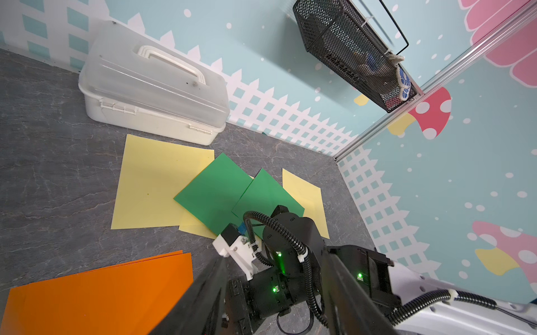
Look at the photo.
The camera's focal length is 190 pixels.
Query: What's the lateral misalignment of the orange sheet located at column 118, row 299 relative to the jaws?
Result: From here, 21.6 centimeters left.
Query: how far till the fingertips are even with the orange sheet located at column 118, row 299
Result: Around 9.2 centimeters to go.
